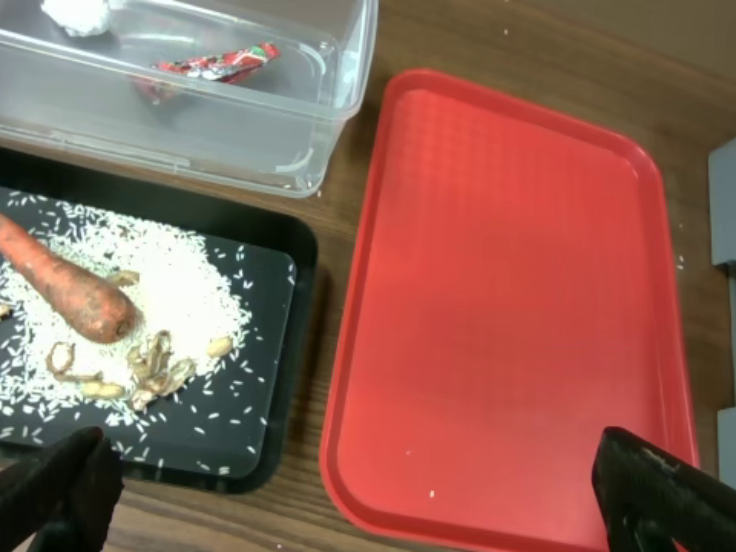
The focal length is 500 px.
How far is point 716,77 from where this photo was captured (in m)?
0.642

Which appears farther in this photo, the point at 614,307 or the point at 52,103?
the point at 614,307

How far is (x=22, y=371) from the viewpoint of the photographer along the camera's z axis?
30.3 cm

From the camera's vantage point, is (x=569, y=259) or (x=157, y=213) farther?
(x=569, y=259)

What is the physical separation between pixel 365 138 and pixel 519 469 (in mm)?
301

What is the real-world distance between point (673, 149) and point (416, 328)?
0.396m

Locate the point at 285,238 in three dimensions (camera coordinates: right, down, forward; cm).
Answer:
(-6.1, -2.8, 36.7)

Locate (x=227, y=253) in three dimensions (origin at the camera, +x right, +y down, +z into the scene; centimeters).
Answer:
(-10.4, -1.7, 36.8)

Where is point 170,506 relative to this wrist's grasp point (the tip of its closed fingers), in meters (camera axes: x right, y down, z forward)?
(-0.117, 0.107, 0.204)

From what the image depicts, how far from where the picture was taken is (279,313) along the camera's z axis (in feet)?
1.185

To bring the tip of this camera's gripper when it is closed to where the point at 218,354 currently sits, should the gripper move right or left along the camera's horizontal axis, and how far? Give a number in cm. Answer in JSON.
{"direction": "left", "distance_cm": 9.9}

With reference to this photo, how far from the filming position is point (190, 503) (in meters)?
0.302

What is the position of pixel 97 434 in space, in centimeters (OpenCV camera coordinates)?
(-4.9, 2.9, 8.9)

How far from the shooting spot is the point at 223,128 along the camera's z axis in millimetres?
344

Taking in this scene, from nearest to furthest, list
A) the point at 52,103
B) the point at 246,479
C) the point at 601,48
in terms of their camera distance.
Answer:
1. the point at 246,479
2. the point at 52,103
3. the point at 601,48

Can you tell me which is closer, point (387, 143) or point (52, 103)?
point (52, 103)

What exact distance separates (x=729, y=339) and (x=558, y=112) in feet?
0.893

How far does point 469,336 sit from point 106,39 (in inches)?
15.56

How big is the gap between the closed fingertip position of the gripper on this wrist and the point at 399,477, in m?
0.268

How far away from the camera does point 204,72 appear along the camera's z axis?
408mm

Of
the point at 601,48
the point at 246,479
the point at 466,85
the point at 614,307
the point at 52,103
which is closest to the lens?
the point at 246,479

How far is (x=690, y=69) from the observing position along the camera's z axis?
0.633m

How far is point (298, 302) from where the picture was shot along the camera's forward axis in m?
0.362

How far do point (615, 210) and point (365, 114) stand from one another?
10.38 inches

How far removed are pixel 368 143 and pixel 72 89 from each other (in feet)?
0.764

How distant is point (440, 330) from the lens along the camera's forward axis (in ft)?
1.289

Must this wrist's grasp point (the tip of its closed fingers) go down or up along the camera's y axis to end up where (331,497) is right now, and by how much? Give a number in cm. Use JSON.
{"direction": "down", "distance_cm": 10.5}
